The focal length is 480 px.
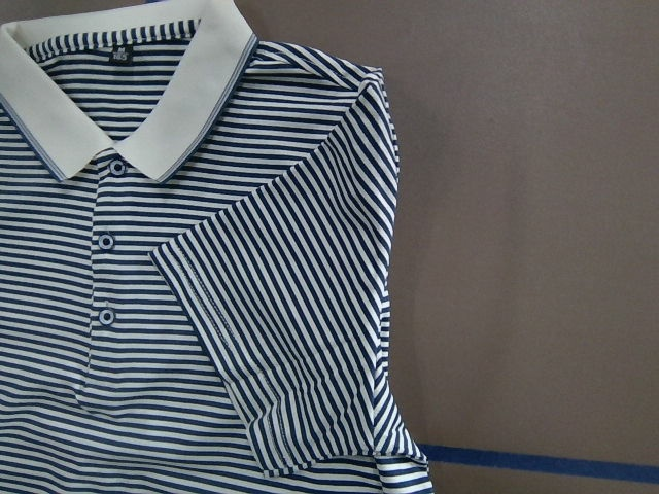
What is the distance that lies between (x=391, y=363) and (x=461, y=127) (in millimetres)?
151

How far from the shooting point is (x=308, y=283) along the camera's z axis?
0.295 meters

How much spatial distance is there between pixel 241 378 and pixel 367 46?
0.735 feet

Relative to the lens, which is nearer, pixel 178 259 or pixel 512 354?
pixel 512 354

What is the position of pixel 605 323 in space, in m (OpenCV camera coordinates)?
(0.159, 0.045, 0.275)

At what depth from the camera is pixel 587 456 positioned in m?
0.273

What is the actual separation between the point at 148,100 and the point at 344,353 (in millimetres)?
211

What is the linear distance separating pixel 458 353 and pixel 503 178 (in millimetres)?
109

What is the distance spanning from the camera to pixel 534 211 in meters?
0.283

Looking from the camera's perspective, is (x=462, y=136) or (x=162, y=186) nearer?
(x=462, y=136)

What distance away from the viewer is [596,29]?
0.281 metres

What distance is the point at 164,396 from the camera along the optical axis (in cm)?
30.7

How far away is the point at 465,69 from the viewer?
0.292 m

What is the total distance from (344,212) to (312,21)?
129 millimetres

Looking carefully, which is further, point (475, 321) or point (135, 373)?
point (135, 373)

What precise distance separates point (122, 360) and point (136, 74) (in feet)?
0.626

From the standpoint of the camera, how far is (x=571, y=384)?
0.276 metres

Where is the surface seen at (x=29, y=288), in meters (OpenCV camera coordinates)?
(-0.206, 0.030, 0.324)

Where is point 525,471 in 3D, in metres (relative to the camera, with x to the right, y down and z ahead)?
(0.114, 0.132, 0.278)

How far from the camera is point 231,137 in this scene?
0.308 meters

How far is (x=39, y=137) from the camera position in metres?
0.322
